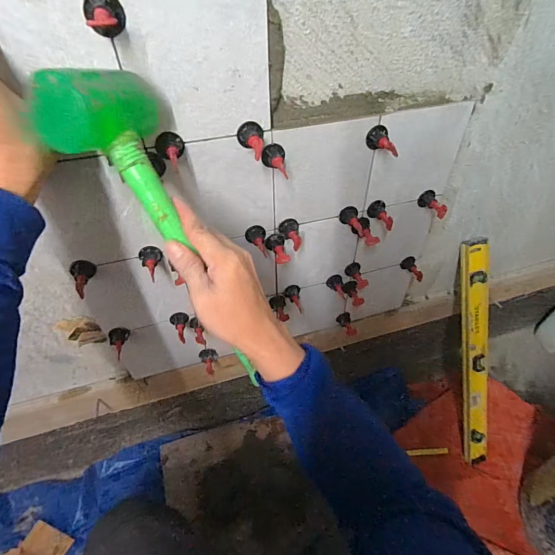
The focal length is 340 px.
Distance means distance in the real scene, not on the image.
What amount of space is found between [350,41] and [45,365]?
2.266 feet

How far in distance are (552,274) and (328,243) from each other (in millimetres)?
748

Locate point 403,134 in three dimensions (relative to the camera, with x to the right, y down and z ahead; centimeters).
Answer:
(17.7, -20.1, 47.5)

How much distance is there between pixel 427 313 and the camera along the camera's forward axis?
86.5 centimetres

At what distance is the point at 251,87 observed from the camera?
14.86 inches

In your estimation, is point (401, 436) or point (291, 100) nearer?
point (291, 100)

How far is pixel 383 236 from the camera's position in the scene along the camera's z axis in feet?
1.978

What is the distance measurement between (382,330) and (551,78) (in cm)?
56.2

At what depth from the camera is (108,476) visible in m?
0.891

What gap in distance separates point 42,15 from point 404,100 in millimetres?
416

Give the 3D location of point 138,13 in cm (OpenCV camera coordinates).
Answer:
(-12.5, -23.7, 30.4)

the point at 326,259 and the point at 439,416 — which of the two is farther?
the point at 439,416

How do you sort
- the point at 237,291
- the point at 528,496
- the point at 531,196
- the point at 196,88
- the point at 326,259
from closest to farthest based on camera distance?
the point at 237,291 → the point at 196,88 → the point at 326,259 → the point at 531,196 → the point at 528,496

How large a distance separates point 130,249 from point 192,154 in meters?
0.160

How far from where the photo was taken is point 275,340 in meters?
0.319

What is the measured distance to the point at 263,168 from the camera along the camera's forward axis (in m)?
0.451

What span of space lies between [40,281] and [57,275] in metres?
0.023

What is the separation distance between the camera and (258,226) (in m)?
0.512

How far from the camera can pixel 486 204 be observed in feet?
2.193

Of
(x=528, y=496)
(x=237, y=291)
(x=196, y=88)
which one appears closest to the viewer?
(x=237, y=291)

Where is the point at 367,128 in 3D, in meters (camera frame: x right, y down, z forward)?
(0.120, -0.200, 0.453)

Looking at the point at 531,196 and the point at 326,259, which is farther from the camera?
the point at 531,196

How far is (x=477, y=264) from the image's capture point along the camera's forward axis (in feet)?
2.460
